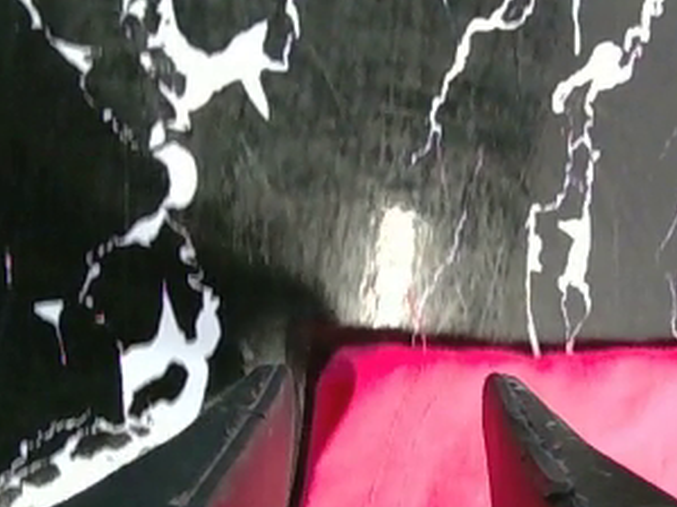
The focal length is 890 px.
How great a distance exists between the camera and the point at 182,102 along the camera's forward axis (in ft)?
0.459

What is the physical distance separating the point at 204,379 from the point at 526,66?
0.085 meters

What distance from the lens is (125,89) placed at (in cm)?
13.5

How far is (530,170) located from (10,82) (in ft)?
0.323

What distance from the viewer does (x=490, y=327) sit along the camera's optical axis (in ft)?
0.595

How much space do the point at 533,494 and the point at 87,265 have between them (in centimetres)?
7.9

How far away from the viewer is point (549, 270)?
0.186 m

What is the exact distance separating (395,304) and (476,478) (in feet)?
0.150

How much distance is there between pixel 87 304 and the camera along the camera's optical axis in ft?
0.459

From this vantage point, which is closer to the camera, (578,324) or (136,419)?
(136,419)

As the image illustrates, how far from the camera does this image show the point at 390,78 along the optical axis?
6.15 inches

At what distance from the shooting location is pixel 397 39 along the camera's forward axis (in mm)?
155

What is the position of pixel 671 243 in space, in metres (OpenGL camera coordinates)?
(0.078, 0.002, -0.203)

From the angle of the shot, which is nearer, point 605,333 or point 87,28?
point 87,28

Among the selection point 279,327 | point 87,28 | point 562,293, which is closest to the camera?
point 87,28

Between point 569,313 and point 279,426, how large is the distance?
3.50 inches

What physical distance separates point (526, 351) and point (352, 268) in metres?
0.050

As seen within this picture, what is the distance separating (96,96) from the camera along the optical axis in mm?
133

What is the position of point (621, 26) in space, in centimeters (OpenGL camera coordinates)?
(5.9, 4.7, -18.0)

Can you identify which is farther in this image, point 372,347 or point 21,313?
point 372,347

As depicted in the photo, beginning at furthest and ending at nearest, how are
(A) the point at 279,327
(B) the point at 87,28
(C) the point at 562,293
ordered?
(C) the point at 562,293 → (A) the point at 279,327 → (B) the point at 87,28

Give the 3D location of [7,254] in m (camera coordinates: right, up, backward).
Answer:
(-0.048, 0.000, -0.133)

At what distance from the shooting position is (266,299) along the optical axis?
155 mm
